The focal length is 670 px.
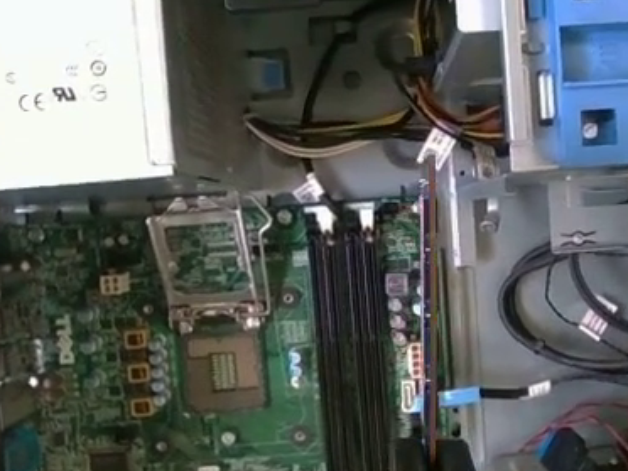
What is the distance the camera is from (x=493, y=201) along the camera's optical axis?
1.121 feet

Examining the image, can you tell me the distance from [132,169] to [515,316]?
0.228 m

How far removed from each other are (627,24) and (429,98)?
0.127 metres

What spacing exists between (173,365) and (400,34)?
214 mm

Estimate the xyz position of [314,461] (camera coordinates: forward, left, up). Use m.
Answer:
(0.360, -0.001, -0.123)

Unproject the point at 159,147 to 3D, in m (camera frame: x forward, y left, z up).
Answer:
(0.216, 0.048, 0.027)

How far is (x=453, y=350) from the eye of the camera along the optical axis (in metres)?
0.355

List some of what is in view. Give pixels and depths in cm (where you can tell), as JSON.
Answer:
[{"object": "blue drive bracket", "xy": [606, 17], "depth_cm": 19.0}, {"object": "ram", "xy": [427, 313]}]

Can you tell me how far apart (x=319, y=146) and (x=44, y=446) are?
221mm

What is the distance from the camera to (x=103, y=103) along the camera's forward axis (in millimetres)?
217

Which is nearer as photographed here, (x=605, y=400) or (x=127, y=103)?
(x=127, y=103)

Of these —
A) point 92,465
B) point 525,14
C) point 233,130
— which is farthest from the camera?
point 92,465

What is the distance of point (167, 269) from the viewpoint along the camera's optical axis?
34.9 cm

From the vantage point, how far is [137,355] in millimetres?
365

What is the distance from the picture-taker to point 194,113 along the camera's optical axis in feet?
0.803

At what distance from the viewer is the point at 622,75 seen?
19.4 cm

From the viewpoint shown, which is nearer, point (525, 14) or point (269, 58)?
point (525, 14)

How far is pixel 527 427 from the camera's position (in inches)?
14.19
